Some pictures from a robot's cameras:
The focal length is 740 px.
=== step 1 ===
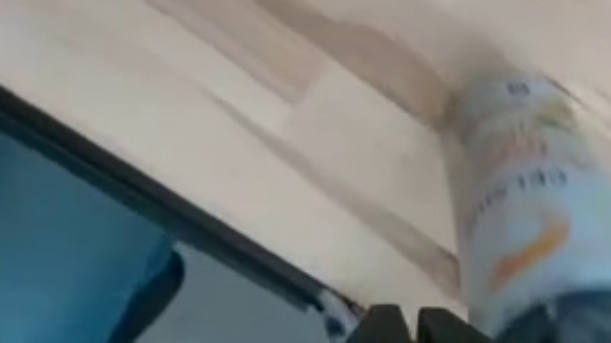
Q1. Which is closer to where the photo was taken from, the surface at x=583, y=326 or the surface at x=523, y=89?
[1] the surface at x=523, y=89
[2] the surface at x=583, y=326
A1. 2

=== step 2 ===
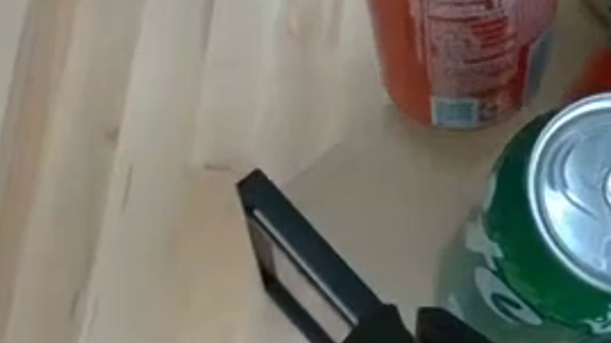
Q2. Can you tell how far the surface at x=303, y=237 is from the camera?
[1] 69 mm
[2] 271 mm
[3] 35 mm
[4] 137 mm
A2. 2

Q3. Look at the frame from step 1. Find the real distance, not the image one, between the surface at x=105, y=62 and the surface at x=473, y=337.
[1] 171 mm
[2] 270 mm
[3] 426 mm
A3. 2

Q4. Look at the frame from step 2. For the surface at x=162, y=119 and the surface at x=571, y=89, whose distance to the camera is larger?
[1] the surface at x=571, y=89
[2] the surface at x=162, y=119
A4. 2

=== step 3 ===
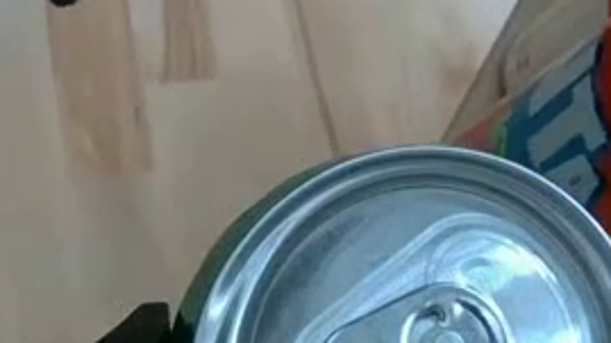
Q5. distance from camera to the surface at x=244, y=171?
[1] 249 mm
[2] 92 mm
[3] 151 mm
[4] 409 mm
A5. 4

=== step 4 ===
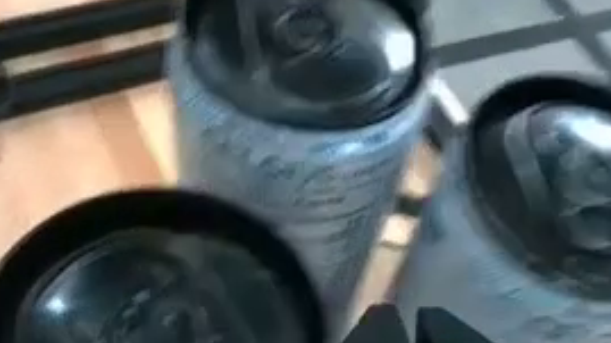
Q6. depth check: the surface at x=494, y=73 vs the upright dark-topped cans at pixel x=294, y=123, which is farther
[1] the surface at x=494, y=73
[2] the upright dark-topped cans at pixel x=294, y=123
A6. 1

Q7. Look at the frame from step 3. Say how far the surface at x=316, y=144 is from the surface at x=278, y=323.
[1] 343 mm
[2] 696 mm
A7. 1

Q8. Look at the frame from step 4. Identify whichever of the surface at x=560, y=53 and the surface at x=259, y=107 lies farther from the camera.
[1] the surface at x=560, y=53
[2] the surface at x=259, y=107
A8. 1

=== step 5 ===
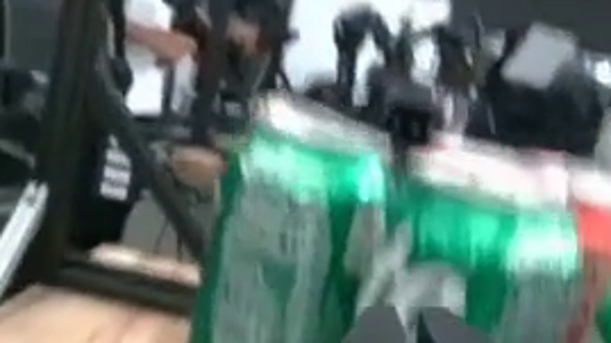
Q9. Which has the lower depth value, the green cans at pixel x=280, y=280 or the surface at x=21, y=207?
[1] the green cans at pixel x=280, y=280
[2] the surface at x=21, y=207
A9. 1

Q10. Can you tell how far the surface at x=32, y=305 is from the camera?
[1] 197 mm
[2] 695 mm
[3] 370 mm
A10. 2

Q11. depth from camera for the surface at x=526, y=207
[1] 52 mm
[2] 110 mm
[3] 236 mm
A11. 3

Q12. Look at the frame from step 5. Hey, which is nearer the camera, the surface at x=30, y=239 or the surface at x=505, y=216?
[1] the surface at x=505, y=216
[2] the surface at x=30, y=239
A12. 1

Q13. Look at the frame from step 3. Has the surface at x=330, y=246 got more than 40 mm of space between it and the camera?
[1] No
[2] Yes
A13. 2

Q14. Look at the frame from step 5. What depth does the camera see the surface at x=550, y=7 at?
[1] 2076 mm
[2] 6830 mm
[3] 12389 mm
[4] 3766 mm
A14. 4

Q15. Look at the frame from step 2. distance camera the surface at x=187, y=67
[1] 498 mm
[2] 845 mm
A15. 1

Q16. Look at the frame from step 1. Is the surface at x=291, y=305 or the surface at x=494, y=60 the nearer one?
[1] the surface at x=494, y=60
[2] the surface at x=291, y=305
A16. 1

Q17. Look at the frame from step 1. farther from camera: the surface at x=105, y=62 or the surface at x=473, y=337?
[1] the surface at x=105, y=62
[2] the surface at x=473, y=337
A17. 1

